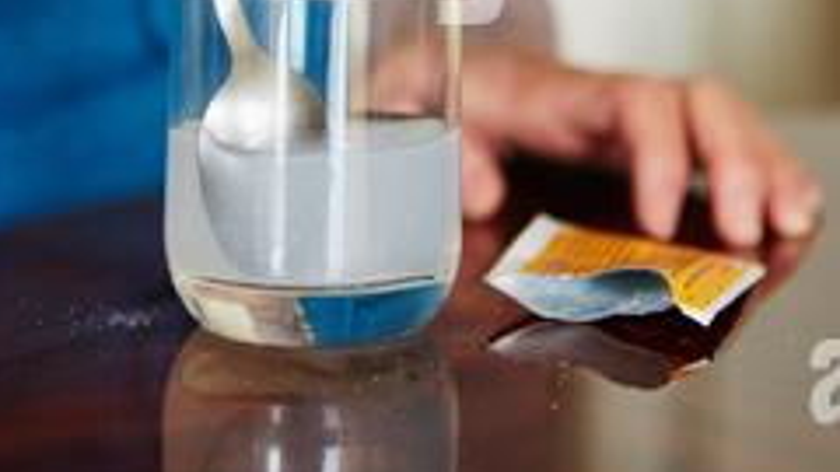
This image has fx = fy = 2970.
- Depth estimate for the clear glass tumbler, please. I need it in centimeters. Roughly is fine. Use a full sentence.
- Looking through the camera, the clear glass tumbler is about 71 cm away.
